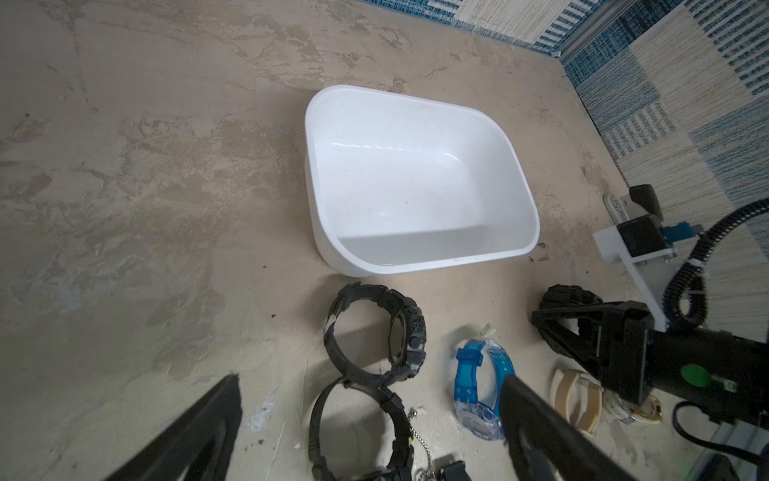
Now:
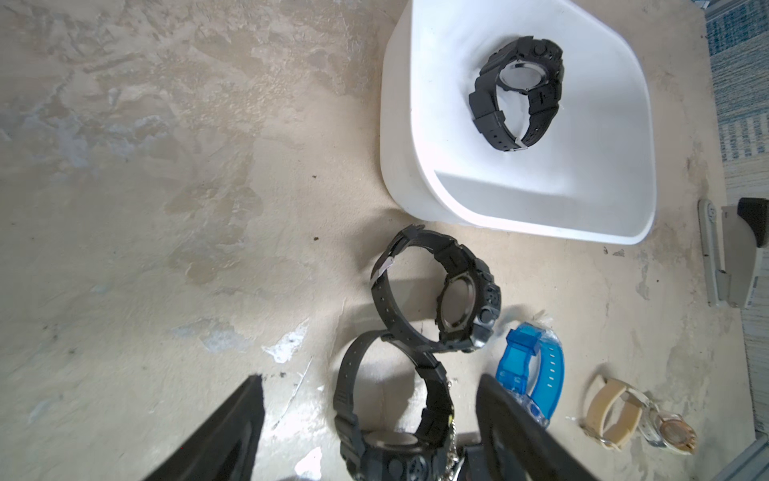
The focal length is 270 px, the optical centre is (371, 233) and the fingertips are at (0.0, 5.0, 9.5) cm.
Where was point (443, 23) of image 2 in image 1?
[344, 131]
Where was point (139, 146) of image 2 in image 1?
[121, 281]
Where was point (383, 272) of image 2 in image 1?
[328, 329]
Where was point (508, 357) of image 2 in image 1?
[460, 374]
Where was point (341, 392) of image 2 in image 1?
[312, 441]
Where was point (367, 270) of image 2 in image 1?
[321, 330]
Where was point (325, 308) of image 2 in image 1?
[290, 373]
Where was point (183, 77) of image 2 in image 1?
[151, 221]
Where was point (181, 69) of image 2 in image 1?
[149, 216]
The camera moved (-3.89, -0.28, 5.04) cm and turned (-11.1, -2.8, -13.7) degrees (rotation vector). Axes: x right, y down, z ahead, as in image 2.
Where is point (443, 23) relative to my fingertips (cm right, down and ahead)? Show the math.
Same point in image 1: (344, 131)
Lens distortion: small
Corrected for the turn = (344, 131) rotated by (11.1, 2.8, 13.7) degrees = (389, 64)
Disparity in x = 389 - 443 = -54 px
Pixels from centre = 389 - 371 = 18 px
Depth = (focal length · move right - pixels from centre · move ahead) / disparity = (270 · (-3.89) - 18 · 5.04) / (-54) = (-1050.3 - 90.72) / (-54) = -1141.02 / (-54) = 21.1 cm
Right of the camera ≈ 5.7 cm
Down from the camera ≈ -15.4 cm
Offset = (right, down, depth) - fingertips = (5.7, -15.4, 21.1) - (0.0, 5.0, 9.5) = (5.7, -20.4, 11.6) cm
Between the fingers? no
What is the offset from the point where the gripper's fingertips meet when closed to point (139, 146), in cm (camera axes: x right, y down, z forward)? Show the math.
Same point in image 1: (121, 281)
Lens distortion: small, but non-square pixels can throw off triangulation
Depth ≈ 14.1 cm
Right of the camera ≈ -12.2 cm
Down from the camera ≈ -4.3 cm
Offset = (right, down, depth) - fingertips = (-12.2, -4.3, 14.1) - (0.0, 5.0, 9.5) = (-12.2, -9.3, 4.6) cm
Between the fingers? no
